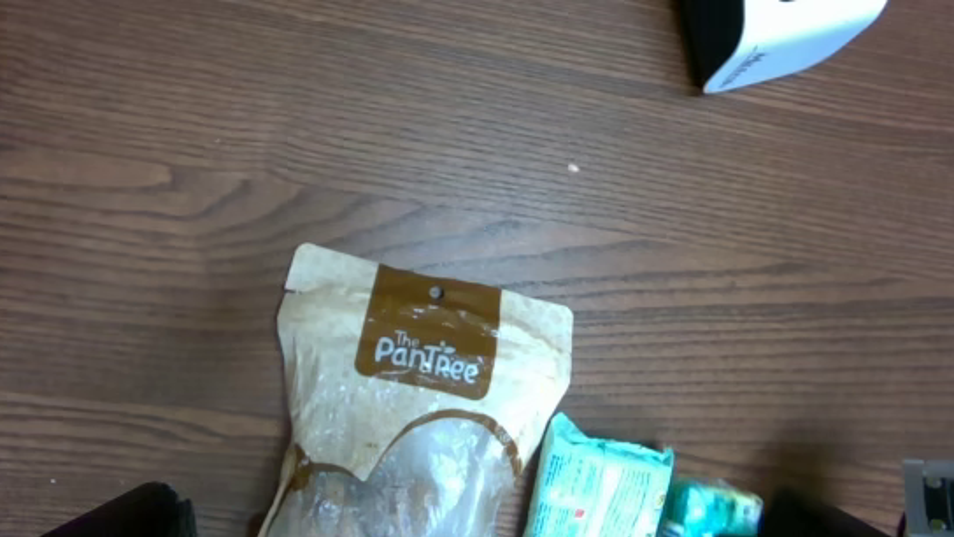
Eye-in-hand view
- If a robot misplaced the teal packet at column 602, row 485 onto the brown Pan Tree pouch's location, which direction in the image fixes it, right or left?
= right
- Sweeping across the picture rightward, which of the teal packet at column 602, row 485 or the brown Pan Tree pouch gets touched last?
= the teal packet
